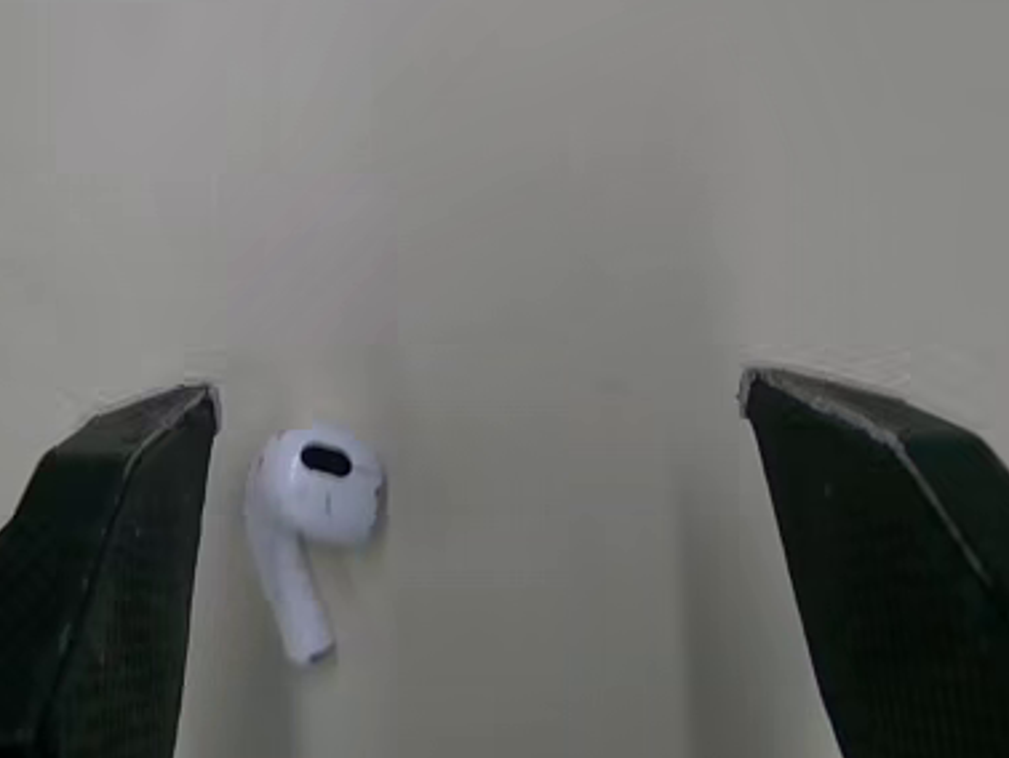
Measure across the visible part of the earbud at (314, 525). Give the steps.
Physical span ≈ 3.0 cm
Edges: (314, 428), (314, 663)
Span in pixels = 663 - 428 = 235 px
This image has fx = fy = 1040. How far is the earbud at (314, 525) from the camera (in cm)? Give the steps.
Distance from the camera = focal length · physical span / span in pixels = 1040 · 3.0 / 235 = 13.3 cm
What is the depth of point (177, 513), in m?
0.088
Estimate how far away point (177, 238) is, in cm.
14.0
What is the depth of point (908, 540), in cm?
7.2
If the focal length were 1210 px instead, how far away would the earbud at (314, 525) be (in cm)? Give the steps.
Distance from the camera = focal length · physical span / span in pixels = 1210 · 3.0 / 235 = 15.4 cm
